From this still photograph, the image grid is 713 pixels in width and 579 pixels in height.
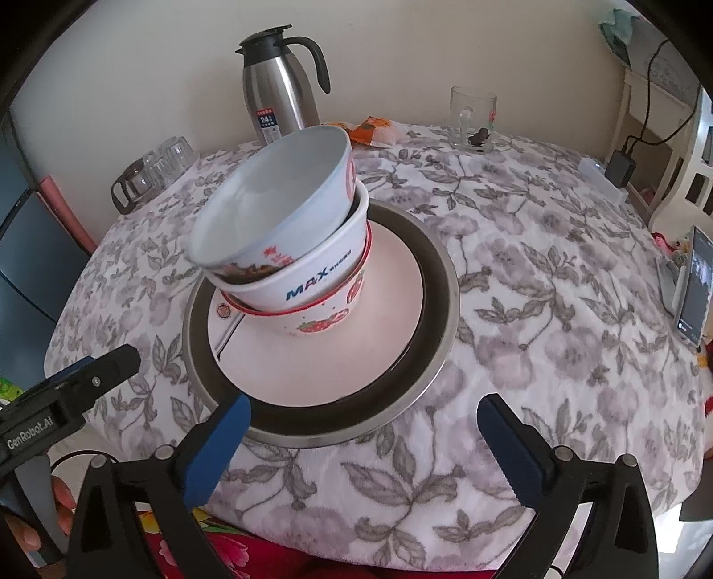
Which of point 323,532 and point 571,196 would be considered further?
point 571,196

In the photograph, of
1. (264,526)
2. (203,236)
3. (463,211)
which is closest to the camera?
(203,236)

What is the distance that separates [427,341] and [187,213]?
1.619ft

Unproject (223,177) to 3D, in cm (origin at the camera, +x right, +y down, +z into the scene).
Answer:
(-28.7, -28.4, 46.8)

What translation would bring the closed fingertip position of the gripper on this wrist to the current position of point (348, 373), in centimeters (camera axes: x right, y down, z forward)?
(-1.0, 0.2, 4.6)

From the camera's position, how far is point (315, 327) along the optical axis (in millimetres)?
186

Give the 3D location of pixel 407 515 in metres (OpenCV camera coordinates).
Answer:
(0.035, 0.154, 0.167)

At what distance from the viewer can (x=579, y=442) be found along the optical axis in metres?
0.165

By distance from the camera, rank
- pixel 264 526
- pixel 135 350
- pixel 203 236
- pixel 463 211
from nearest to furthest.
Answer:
pixel 135 350 < pixel 203 236 < pixel 264 526 < pixel 463 211

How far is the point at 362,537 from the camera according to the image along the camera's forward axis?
0.160 meters

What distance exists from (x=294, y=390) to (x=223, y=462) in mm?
97

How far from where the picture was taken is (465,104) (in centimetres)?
32.4

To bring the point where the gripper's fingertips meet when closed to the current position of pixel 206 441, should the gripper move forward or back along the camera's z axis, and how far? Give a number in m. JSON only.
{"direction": "back", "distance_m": 0.059}

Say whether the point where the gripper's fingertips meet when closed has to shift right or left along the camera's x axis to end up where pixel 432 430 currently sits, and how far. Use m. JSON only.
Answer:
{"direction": "right", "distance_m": 0.055}

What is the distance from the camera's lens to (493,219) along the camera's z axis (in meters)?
0.306

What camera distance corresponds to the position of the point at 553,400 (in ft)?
0.624

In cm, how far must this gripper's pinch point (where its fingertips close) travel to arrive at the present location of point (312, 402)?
5.3

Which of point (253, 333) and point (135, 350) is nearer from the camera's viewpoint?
point (135, 350)

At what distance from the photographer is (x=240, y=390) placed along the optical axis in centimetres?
17.5

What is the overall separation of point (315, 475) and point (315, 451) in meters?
0.021

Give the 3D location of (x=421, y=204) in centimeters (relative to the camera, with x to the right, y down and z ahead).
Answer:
(7.9, -14.3, 33.3)

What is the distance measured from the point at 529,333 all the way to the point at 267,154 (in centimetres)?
27.2

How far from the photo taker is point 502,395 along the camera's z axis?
0.202m

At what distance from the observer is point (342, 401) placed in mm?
164

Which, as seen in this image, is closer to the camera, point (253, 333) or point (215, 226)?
point (215, 226)

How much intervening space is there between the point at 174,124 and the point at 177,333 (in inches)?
26.92

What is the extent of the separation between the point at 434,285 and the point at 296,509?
21.0cm
